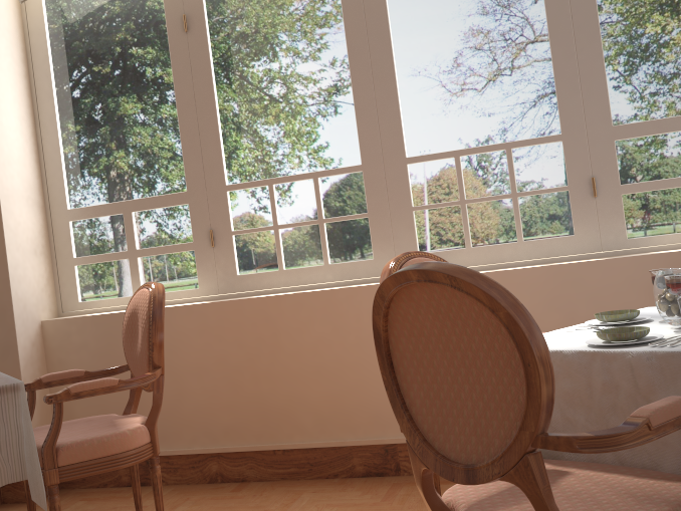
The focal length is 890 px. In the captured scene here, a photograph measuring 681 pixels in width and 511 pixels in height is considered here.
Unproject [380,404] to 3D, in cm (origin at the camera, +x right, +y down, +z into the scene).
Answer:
(16, 62, 373)

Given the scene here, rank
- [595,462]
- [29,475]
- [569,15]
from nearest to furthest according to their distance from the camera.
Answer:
[595,462]
[29,475]
[569,15]

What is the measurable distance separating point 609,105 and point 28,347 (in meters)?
2.73

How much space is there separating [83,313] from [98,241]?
36 centimetres

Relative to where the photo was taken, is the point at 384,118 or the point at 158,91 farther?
the point at 158,91

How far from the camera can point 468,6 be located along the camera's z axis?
3.72 metres

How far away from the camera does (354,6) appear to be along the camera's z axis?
12.6ft

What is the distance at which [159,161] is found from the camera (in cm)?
412

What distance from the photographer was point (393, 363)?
69.9 inches

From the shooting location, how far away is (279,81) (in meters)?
3.95

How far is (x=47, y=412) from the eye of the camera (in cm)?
411

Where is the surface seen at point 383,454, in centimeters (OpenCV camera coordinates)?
(18, 83, 374)

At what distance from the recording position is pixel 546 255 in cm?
368

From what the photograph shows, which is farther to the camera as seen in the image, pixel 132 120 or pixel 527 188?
pixel 132 120

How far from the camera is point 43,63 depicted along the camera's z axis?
167 inches

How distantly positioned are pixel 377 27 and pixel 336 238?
3.03 ft

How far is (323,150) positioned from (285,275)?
58 cm

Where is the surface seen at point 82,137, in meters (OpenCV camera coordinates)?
(-1.24, -0.57, 4.21)

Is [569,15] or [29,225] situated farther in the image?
[29,225]

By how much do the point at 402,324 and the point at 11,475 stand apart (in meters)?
1.61

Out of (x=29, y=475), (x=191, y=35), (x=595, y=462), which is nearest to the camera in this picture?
(x=595, y=462)

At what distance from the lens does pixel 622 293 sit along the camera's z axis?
3.47 meters

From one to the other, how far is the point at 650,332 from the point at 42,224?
3011 mm
